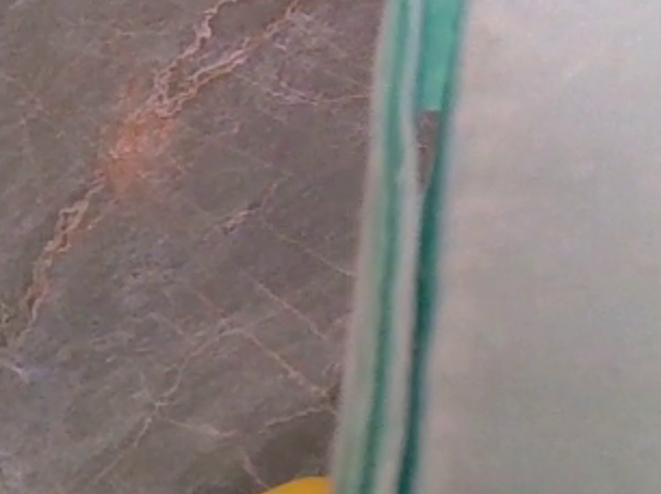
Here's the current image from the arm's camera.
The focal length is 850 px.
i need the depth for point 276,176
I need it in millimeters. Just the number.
140

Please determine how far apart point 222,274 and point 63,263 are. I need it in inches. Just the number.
0.9

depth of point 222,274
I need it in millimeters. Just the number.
134

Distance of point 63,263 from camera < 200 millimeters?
yep

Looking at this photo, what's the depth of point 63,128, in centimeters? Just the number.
13.8

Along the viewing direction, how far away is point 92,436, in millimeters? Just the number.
123

